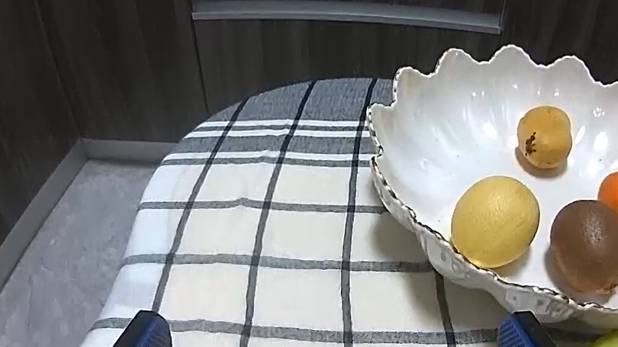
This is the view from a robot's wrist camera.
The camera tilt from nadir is 51 deg.
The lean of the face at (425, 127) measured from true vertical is 39 deg.
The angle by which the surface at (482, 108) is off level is 45 deg.
